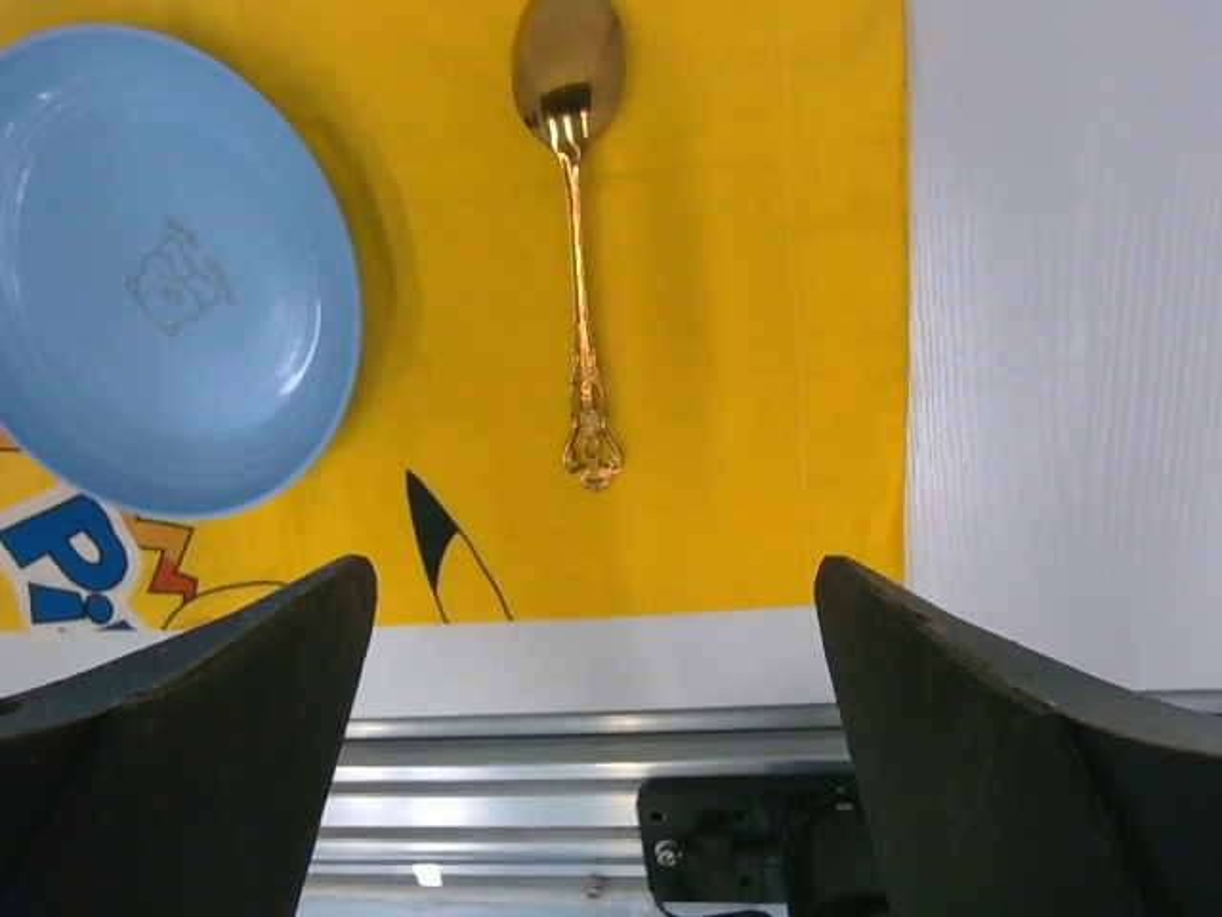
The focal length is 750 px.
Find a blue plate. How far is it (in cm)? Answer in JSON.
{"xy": [180, 295], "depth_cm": 32.8}
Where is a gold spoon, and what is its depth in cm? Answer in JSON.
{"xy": [569, 39], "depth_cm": 27.6}
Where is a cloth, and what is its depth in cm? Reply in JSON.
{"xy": [749, 195], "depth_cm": 28.7}
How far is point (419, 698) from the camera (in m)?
0.382
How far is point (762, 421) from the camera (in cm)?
31.3
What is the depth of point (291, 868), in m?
0.110
